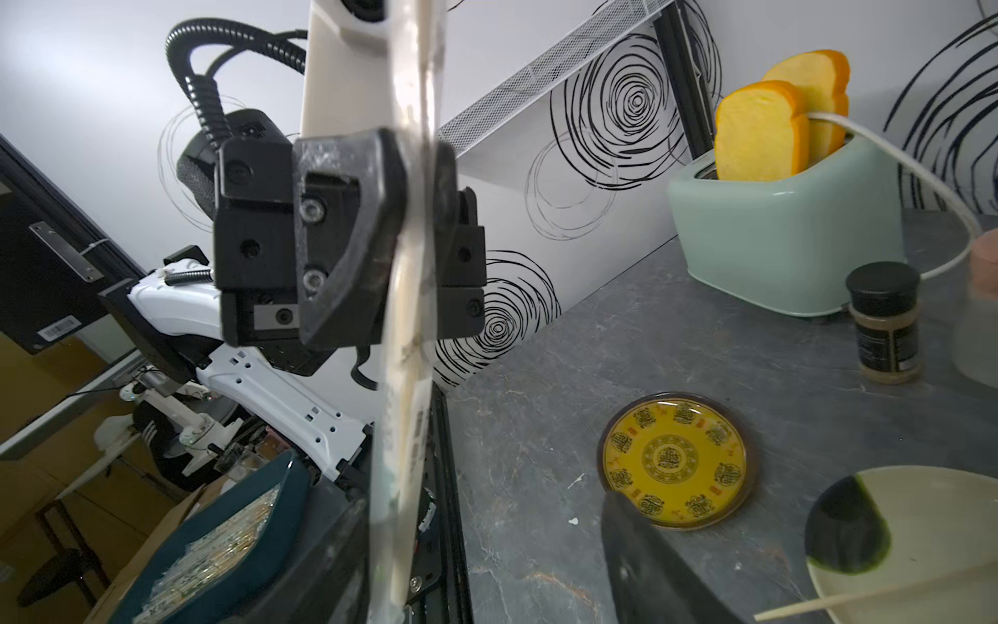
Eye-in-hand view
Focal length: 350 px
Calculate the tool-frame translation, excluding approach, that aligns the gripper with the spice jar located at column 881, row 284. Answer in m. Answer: 0.315 m to the right, then 0.020 m down
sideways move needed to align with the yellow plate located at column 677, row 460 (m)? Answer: 0.196 m to the right
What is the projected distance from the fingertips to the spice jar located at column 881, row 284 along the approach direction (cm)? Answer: 20.0 cm
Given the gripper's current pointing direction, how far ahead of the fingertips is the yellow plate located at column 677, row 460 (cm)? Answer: 20.1 cm
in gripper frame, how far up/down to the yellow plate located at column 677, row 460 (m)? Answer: 0.207 m down
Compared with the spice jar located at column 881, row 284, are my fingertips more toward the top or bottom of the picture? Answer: bottom
